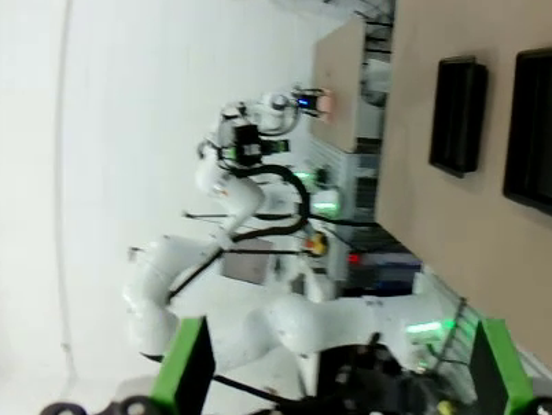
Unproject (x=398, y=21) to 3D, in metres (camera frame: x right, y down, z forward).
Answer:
(0.282, -0.439, 1.084)

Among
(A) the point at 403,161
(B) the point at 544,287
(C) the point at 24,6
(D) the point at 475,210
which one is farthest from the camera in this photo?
(C) the point at 24,6

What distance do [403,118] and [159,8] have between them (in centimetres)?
275.9

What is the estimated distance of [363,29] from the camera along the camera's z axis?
76.90 inches

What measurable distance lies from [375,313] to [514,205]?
0.539 meters

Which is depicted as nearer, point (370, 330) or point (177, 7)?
point (370, 330)

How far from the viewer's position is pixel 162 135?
3473mm

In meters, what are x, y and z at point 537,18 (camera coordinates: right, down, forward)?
(0.332, -0.244, 0.542)

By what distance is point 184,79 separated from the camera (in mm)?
3424

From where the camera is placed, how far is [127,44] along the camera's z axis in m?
3.267

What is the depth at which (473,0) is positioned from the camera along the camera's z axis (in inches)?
28.18

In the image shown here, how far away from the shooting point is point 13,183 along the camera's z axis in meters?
3.272

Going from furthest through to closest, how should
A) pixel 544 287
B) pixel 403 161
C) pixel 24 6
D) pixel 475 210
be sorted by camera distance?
pixel 24 6, pixel 403 161, pixel 475 210, pixel 544 287

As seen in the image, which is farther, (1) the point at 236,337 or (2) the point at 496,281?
(1) the point at 236,337

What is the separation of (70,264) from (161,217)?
31.04 inches

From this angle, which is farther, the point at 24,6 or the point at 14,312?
the point at 14,312

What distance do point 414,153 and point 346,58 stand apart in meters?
1.362

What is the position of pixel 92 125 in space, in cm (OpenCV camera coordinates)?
(-131.1, -56.2, 333.4)

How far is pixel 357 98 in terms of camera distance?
2.013 metres

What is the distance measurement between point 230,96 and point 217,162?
2558 millimetres

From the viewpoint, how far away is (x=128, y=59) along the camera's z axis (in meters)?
3.298

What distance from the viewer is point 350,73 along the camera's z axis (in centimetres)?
212.2

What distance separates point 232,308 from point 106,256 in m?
1.042
